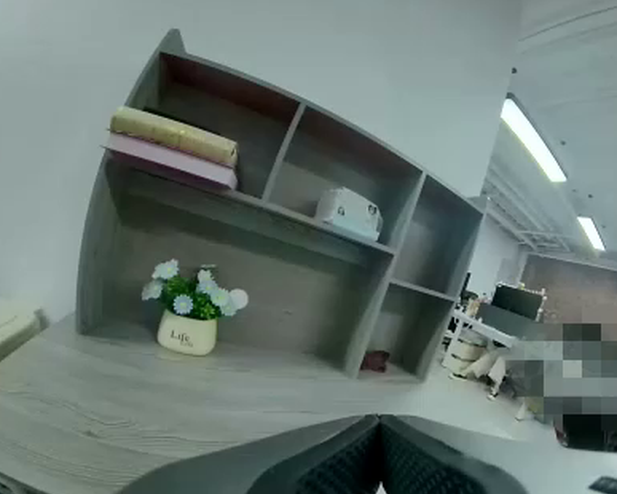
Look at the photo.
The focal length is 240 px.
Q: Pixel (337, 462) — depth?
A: 6.0 centimetres or so.
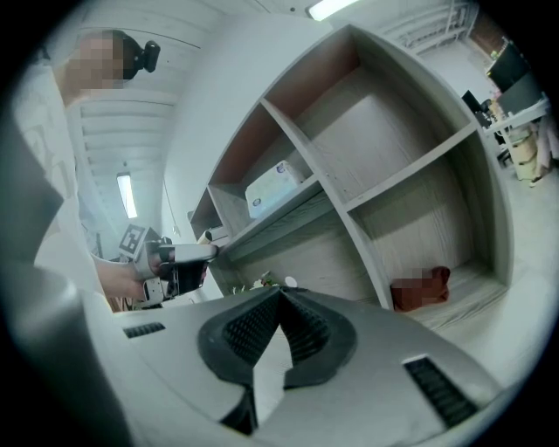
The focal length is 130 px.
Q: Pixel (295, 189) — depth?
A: 22.9 centimetres or so.
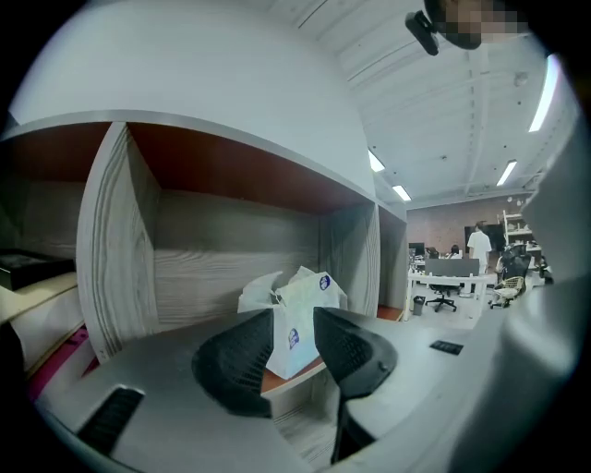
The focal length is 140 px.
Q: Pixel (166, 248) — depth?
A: 15.0 centimetres or so.
